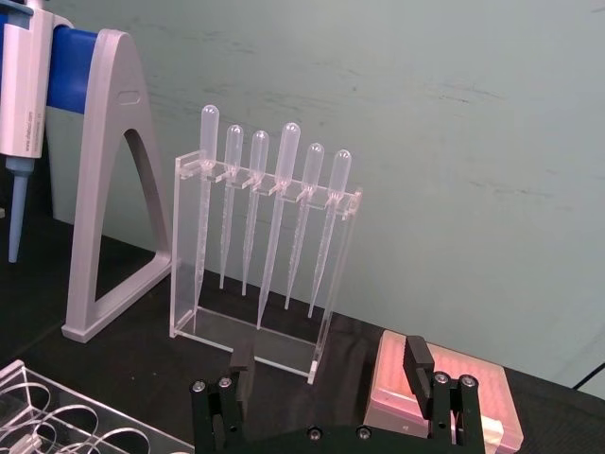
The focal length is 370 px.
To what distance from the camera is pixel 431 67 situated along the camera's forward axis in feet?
1.915

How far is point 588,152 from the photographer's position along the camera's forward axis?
1.857ft

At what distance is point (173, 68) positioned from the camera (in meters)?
0.735

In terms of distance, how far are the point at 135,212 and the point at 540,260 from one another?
0.870 metres

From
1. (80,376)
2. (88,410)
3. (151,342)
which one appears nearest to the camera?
(88,410)

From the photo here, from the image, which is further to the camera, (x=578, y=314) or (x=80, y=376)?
(x=578, y=314)

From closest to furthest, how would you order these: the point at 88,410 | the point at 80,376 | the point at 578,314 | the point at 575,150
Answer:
1. the point at 88,410
2. the point at 80,376
3. the point at 575,150
4. the point at 578,314

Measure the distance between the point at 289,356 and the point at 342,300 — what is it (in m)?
0.440

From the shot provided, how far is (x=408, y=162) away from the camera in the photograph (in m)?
0.651

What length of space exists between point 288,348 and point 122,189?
2.263 ft

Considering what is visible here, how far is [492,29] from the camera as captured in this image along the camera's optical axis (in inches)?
21.33

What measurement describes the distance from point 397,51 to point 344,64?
8.7 cm

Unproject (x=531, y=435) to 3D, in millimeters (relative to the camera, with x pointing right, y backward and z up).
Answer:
(213, -343, -193)

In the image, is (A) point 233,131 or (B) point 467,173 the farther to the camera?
(B) point 467,173

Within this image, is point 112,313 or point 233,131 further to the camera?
point 112,313

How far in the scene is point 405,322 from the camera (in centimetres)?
78.4

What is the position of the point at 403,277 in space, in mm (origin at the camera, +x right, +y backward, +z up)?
(202, -743, -99)

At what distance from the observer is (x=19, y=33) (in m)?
0.295

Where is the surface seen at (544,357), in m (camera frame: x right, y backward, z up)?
(0.473, -0.718, -0.252)

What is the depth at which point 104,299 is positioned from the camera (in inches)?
16.00

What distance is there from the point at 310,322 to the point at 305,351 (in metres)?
0.056

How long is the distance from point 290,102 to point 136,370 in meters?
0.506

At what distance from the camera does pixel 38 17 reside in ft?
0.976
